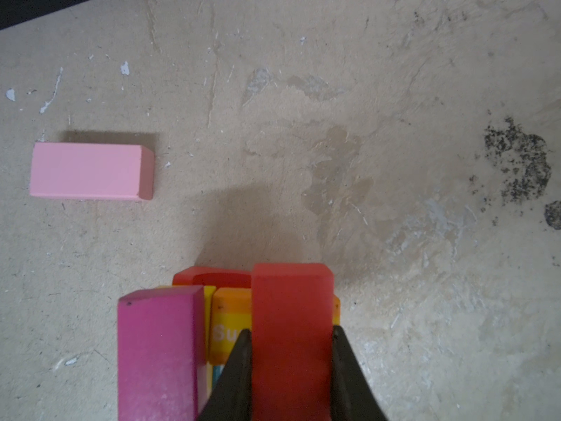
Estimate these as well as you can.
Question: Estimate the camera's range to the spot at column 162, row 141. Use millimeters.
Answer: 155 millimeters or so.

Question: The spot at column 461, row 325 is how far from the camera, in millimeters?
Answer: Maybe 153 millimeters.

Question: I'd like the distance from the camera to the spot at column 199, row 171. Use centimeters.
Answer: 15.4 centimeters, roughly.

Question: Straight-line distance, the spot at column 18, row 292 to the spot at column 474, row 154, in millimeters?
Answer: Just about 304 millimeters.

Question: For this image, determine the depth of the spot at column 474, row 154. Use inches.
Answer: It's roughly 6.4 inches from the lens.

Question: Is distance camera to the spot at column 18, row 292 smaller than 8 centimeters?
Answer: no

